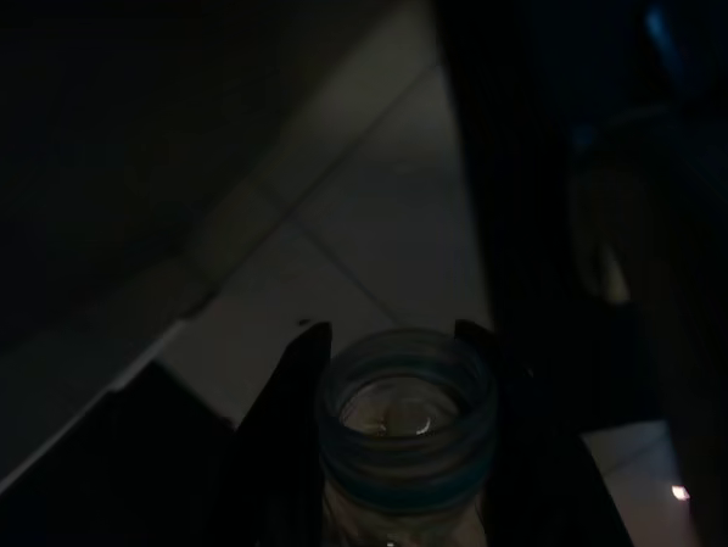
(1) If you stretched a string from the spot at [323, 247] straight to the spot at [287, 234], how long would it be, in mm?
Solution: Estimated: 50 millimetres.
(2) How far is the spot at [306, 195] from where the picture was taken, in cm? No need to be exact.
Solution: Estimated at 63 centimetres.
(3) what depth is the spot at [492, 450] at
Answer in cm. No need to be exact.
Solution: Around 7 centimetres.
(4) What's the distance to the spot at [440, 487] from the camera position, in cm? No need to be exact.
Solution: Depth: 7 centimetres.
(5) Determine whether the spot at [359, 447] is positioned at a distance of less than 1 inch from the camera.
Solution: no
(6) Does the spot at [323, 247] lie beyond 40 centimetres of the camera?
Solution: yes
